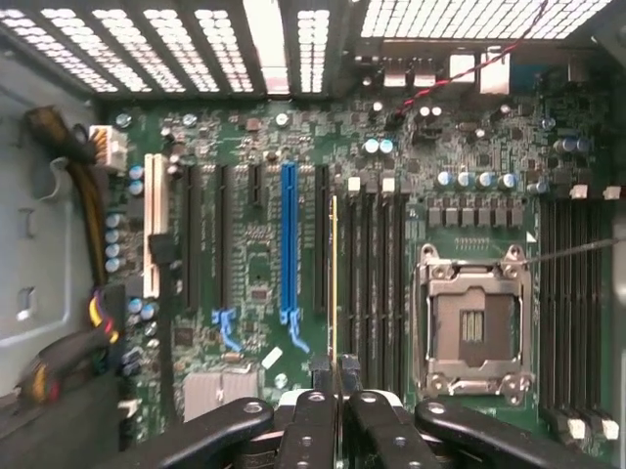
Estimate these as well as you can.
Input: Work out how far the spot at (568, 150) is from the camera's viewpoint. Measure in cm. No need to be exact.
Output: 24 cm.
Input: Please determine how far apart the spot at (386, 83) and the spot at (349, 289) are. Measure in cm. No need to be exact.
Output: 13 cm.
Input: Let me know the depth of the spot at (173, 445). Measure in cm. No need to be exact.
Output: 8 cm.
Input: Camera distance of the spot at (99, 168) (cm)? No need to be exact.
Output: 23 cm.
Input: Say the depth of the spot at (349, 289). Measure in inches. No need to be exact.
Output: 10 in.
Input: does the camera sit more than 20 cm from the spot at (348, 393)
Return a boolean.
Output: False
